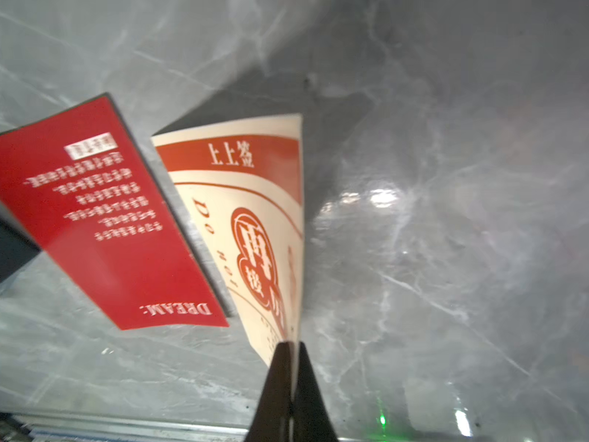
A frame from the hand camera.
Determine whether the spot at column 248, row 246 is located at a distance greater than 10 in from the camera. Nope
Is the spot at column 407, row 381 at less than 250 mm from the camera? Yep
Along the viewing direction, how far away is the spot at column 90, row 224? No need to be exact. 14 cm
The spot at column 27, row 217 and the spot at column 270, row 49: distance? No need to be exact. 17 cm
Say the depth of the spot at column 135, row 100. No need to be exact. 10 cm
